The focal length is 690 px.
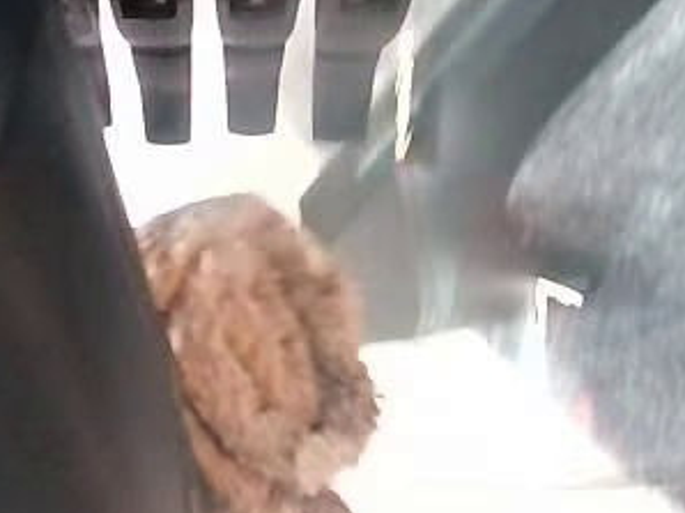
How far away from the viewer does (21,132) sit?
59mm

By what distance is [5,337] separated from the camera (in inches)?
2.59

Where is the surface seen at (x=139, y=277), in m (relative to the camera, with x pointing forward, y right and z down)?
(0.081, -0.024, 0.003)

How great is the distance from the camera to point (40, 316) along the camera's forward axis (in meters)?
0.068

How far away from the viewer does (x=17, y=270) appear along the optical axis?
0.208 ft

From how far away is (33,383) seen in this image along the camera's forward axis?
71mm

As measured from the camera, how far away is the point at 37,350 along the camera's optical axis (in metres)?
0.069

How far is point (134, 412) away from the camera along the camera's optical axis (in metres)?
0.085

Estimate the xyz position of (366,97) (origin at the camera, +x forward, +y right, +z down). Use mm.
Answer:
(135, 4, -31)

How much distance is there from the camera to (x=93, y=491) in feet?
0.278

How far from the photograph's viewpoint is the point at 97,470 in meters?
0.084
